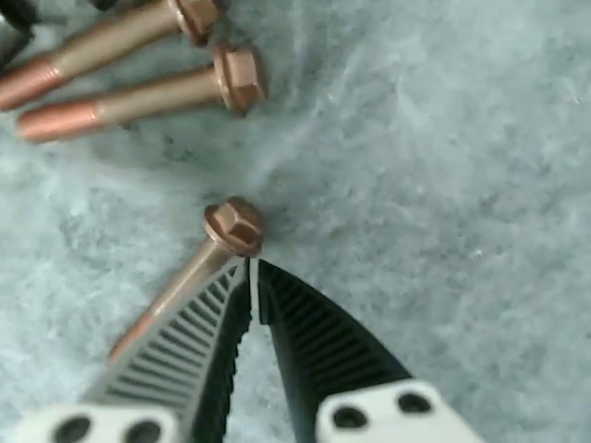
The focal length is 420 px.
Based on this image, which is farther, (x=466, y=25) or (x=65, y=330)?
(x=65, y=330)

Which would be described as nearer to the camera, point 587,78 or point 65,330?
point 587,78

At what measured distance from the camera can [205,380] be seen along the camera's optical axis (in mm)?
85

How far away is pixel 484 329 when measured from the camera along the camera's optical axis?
5.23 inches

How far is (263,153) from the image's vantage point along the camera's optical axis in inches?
4.94

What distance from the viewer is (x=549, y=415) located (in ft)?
0.455

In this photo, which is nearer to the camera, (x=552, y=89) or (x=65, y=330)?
(x=552, y=89)

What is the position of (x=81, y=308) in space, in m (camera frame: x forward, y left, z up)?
(0.148, 0.075, -0.029)

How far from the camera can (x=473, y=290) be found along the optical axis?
0.426 feet

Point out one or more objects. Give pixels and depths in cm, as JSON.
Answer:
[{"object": "copper bolt", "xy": [230, 228], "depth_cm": 12.5}]

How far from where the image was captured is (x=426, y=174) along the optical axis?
0.399ft

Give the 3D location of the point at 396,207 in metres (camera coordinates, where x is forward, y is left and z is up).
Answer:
(0.125, -0.031, 0.006)

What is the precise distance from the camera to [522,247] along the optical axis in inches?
4.89

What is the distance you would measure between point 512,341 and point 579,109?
7.2cm

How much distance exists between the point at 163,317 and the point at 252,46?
0.249 feet

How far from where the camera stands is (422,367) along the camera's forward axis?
0.455 feet

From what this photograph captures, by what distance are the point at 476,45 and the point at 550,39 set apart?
1.8cm

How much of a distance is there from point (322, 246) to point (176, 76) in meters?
0.066
